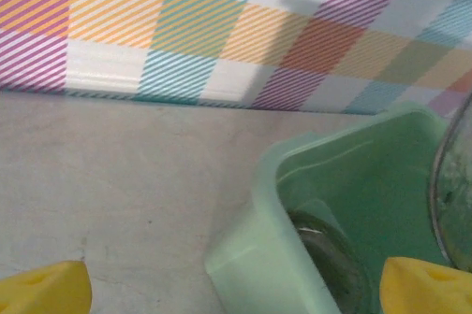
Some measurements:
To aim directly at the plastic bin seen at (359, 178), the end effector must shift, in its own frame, down.
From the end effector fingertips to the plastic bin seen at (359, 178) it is 40.3 cm.
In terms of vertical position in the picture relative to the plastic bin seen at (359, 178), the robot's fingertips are further down.
